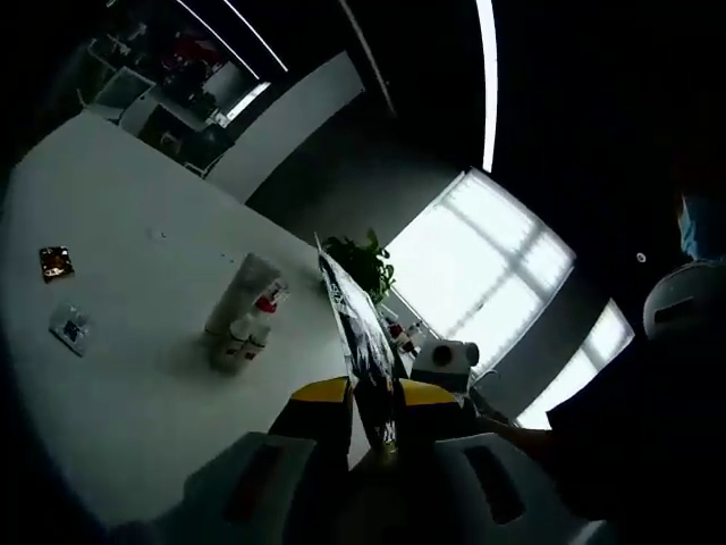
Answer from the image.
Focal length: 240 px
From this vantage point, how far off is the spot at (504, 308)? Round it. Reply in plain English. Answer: About 2.1 m.
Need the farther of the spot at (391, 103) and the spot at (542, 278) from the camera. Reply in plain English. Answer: I think the spot at (391, 103).
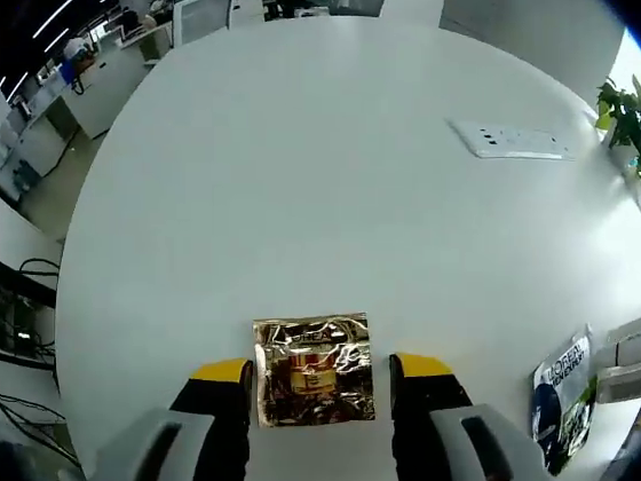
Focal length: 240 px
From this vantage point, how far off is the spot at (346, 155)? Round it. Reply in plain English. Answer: About 0.2 m.
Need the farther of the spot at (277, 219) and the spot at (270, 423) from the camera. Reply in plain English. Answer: I think the spot at (277, 219).
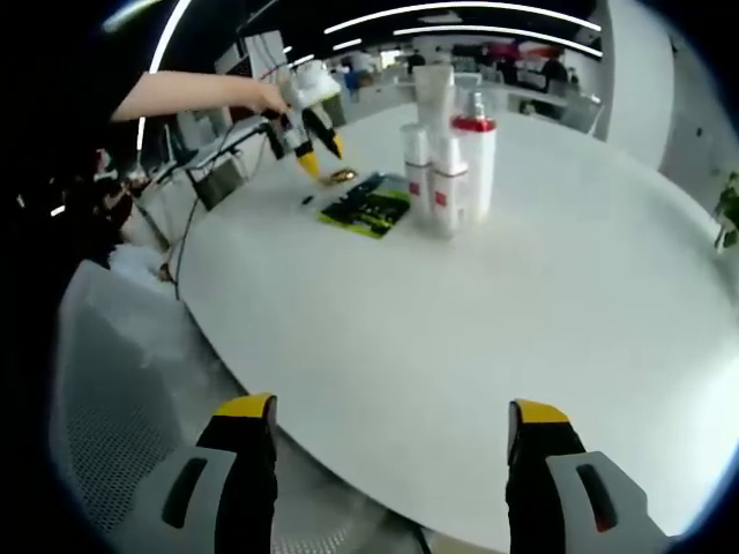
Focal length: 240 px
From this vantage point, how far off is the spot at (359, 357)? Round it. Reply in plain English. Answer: About 0.2 m.
